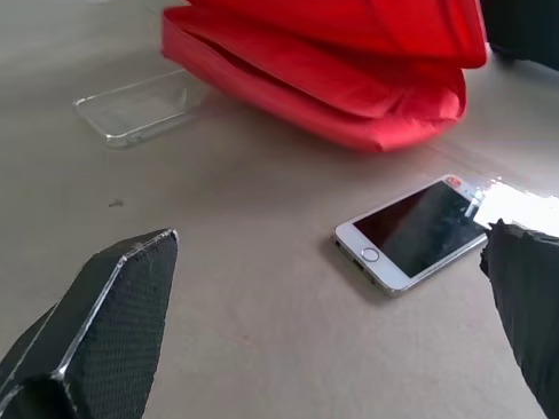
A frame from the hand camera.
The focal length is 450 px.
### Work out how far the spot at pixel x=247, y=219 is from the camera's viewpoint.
About 26.5 cm

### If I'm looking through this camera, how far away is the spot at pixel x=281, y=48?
About 30.6 cm

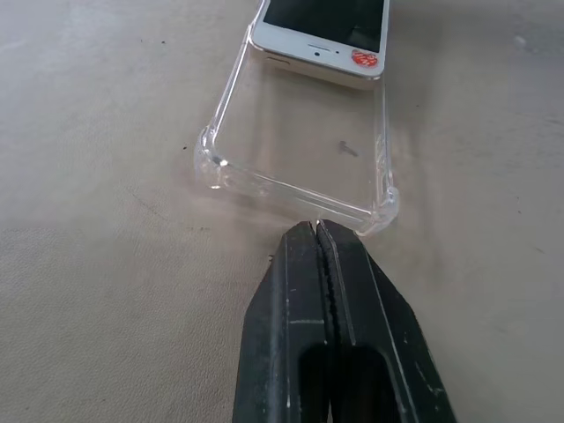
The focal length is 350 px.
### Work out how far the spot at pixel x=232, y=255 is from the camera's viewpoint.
About 9.5 cm

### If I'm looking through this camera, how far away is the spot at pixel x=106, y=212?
About 9.6 cm

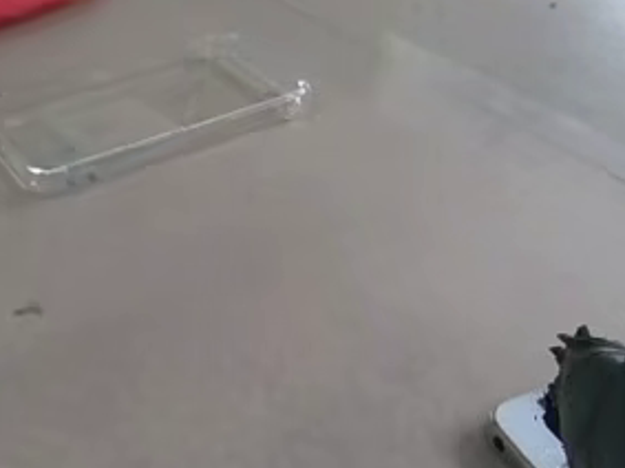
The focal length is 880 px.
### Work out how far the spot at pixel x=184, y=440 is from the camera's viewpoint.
About 21.1 cm

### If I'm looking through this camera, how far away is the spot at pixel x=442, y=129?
About 35.1 cm

